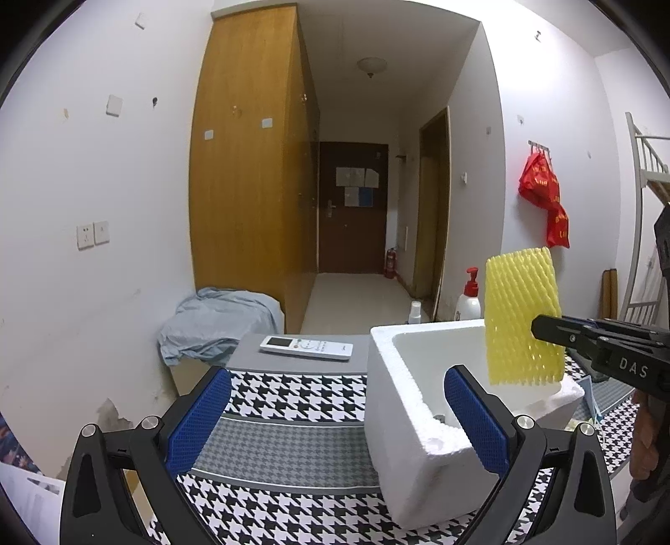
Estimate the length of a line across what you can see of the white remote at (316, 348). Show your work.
Physical span ≈ 19.2 cm
Edge pixels: (260, 343), (351, 352)
Apparent span = √((351 − 260)² + (352 − 343)²) = 91 px
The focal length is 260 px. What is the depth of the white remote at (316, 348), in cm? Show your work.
Distance = focal length × physical span ÷ apparent span = 260 × 19.2 ÷ 91 = 54.9 cm
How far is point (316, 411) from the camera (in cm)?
36.5
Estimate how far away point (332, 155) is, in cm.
347.9
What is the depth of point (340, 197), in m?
3.68
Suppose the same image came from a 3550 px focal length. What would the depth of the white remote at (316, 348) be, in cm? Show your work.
Distance = focal length × physical span ÷ apparent span = 3550 × 19.2 ÷ 91 = 749.0 cm
